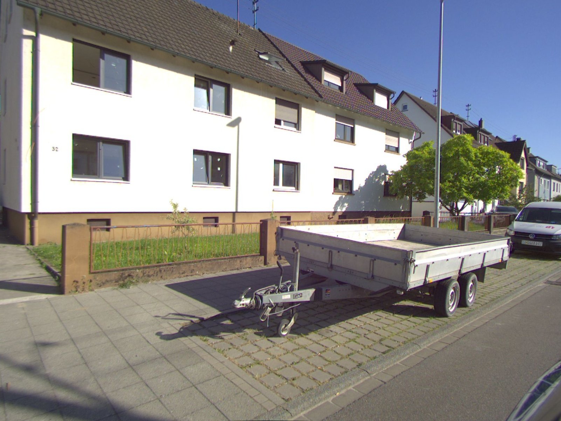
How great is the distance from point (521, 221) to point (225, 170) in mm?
10711

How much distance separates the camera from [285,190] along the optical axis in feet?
52.3

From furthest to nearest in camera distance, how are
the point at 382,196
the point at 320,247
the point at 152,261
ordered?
the point at 382,196, the point at 152,261, the point at 320,247

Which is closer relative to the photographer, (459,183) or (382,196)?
(459,183)

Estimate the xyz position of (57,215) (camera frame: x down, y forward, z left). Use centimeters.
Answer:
(15, 992, 647)

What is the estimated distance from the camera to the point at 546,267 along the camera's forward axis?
9.23 m

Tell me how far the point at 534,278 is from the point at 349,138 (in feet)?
44.2

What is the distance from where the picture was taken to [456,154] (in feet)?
59.8

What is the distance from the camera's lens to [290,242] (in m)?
5.11

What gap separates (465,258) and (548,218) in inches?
414

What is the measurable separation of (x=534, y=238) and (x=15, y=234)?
16.8 m

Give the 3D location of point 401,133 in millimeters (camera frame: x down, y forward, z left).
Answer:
(-4865, 22910, -7883)

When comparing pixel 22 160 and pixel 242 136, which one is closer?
pixel 22 160

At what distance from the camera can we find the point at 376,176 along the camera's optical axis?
69.3 ft

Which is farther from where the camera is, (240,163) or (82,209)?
(240,163)

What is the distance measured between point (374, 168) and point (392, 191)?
194cm

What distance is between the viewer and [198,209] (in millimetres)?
12968

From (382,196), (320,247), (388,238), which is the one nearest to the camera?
(320,247)

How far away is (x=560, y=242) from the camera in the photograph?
1072cm

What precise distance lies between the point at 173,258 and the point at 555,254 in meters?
12.2

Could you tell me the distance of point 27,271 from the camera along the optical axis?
6.31 meters

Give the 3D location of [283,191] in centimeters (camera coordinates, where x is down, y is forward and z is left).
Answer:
(-82, 1583, -12)

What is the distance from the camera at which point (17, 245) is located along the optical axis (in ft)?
30.6
